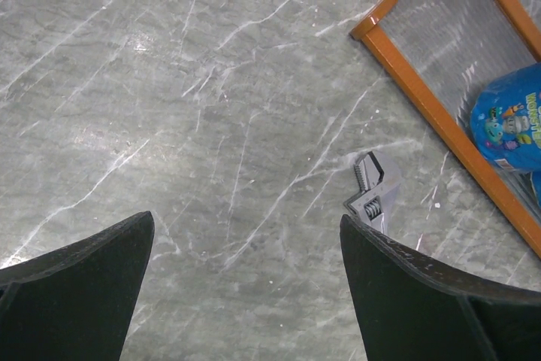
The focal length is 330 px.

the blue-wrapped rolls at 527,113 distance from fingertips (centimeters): 30
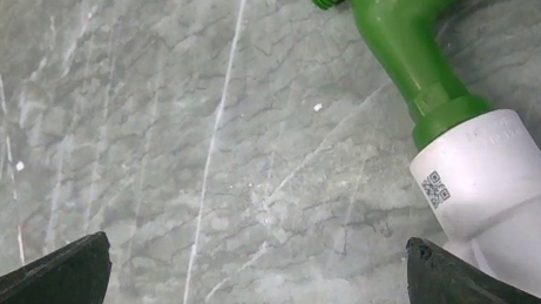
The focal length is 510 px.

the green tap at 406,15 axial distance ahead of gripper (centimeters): 8
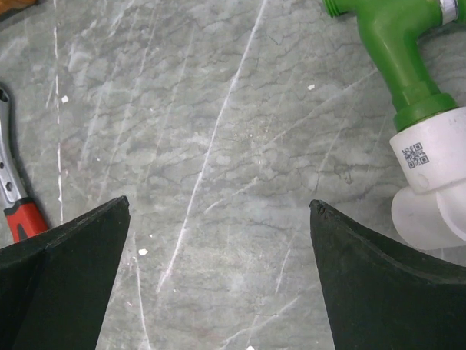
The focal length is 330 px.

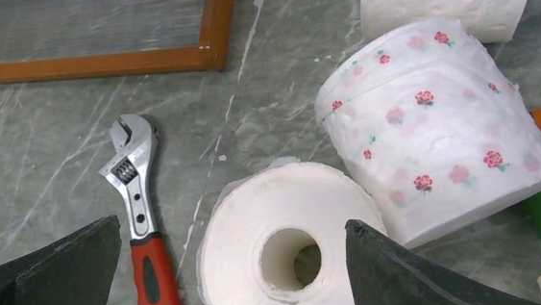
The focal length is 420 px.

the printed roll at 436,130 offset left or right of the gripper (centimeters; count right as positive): 11
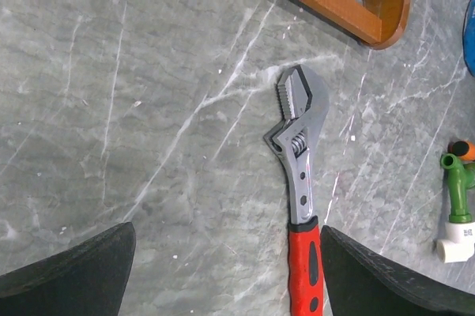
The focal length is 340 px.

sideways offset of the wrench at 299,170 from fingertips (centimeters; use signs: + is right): 5
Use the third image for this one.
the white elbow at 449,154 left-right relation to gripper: right
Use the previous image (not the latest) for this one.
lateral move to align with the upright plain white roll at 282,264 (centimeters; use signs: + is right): 3
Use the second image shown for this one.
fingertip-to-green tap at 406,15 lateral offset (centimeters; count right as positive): 5
